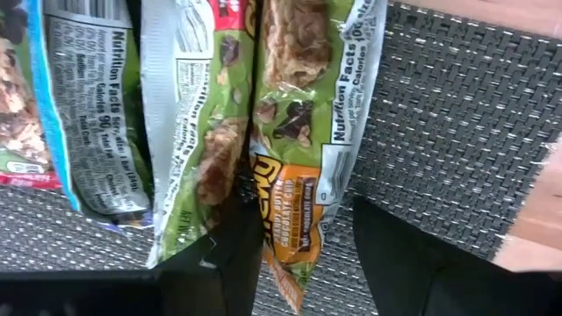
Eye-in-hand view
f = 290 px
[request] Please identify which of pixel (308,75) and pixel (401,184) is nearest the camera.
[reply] pixel (308,75)
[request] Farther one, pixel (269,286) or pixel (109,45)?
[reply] pixel (269,286)
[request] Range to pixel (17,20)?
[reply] 8.9cm
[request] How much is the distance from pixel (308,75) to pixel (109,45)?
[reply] 6.4cm
